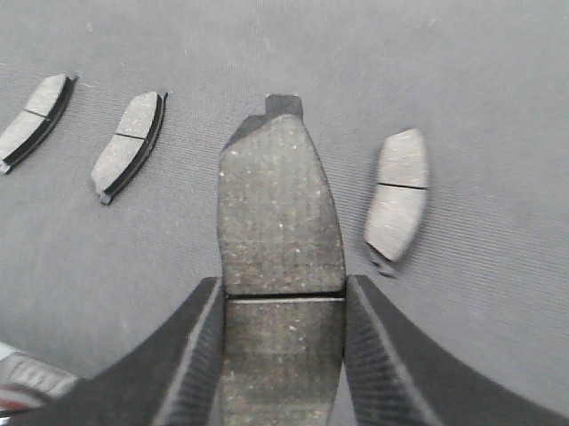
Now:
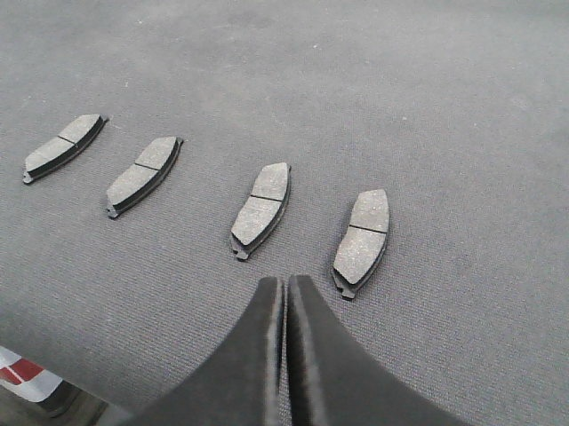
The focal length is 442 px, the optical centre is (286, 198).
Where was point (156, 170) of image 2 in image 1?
[141, 140]
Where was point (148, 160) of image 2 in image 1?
[129, 127]
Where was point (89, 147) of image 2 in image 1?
[62, 117]
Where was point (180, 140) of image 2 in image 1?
[164, 94]
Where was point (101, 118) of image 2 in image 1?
[69, 78]
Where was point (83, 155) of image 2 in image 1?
[57, 128]
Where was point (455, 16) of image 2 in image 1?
out of view
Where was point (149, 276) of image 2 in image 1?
[158, 271]
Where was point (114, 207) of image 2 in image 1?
[104, 192]
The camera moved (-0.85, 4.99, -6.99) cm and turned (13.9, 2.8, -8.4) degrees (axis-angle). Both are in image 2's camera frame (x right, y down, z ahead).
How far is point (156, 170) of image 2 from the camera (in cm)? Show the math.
Same point in image 1: (141, 140)
Lens distortion: small
With the camera's turn undone = (141, 140) rotated by (-13.9, -2.8, 8.4) degrees = (120, 225)
Shift in y = 225 - 170 = 55 px
Pixels from centre = 225 - 198 = 27 px
Depth = (focal length * move down - pixels from centre * move ahead) / shift = (442 * 4.99 - 27 * (-6.99)) / 55 = (2205.58 - (-188.73)) / 55 = 2394.31 / 55 = 43.5 cm
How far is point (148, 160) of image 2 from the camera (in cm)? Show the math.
Same point in image 1: (129, 127)
Lens distortion: small
With the camera's turn undone = (129, 127) rotated by (-13.9, -2.8, 8.4) degrees = (111, 210)
Shift in y = 210 - 160 = 50 px
Pixels from centre = 210 - 198 = 12 px
Depth = (focal length * move down - pixels from centre * move ahead) / shift = (442 * 4.99 - 12 * (-6.99)) / 50 = (2205.58 - (-83.88)) / 50 = 2289.46 / 50 = 45.8 cm
